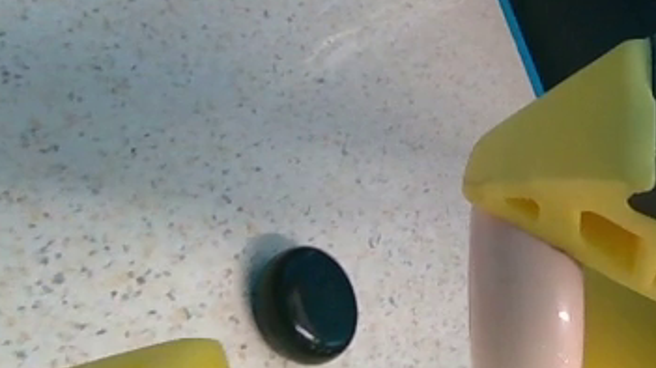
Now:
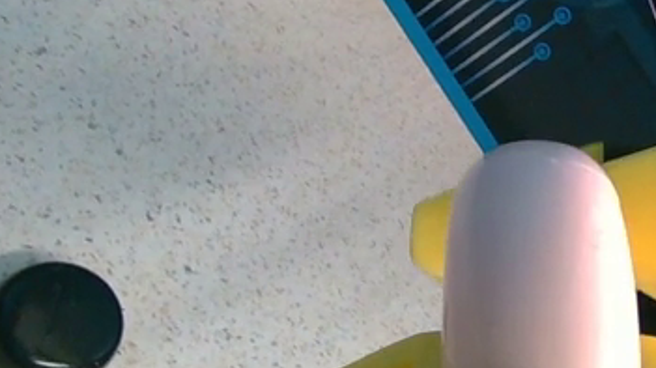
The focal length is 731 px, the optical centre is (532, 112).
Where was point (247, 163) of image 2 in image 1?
[441, 226]
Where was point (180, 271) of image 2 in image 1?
[386, 300]
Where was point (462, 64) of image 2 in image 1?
hidden
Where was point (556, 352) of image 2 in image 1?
moved
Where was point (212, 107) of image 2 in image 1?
[421, 169]
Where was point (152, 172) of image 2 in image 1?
[377, 207]
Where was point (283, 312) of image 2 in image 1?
out of view
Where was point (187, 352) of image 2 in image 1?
out of view
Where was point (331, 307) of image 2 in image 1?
out of view
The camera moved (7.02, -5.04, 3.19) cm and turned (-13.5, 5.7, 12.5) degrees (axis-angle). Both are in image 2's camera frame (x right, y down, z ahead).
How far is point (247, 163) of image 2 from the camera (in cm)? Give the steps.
Same point in image 1: (441, 226)
Lens distortion: small
With the camera's turn undone = (441, 226) rotated by (13.5, -5.7, -12.5) degrees = (376, 79)
Parallax in x = 376 − 247 = 129 px
Pixels from centre = 376 − 532 = -156 px
Depth = (focal length × move right − pixels from centre × move ahead) ÷ parallax = (731 × 7.02 − (-156) × 3.19) ÷ 129 = (5131.62 − (-497.64)) ÷ 129 = 5629.26 ÷ 129 = 43.6 cm
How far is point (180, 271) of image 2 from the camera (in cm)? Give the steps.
Same point in image 1: (386, 300)
Lens distortion: small
With the camera's turn undone = (386, 300) rotated by (13.5, -5.7, -12.5) degrees = (341, 161)
Parallax in x = 341 − 180 = 161 px
Pixels from centre = 341 − 532 = -191 px
Depth = (focal length × move right − pixels from centre × move ahead) ÷ parallax = (731 × 7.02 − (-191) × 3.19) ÷ 161 = (5131.62 − (-609.29)) ÷ 161 = 5740.91 ÷ 161 = 35.7 cm
